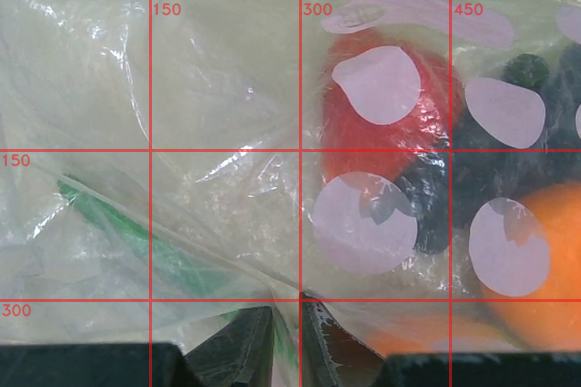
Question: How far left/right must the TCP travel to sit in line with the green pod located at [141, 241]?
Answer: 6.5cm left.

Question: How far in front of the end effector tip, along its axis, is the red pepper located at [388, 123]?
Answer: Around 2.5cm.

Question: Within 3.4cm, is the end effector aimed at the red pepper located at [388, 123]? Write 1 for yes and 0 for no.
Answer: 0

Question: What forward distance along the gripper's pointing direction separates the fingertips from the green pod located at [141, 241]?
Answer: Around 5.3cm.

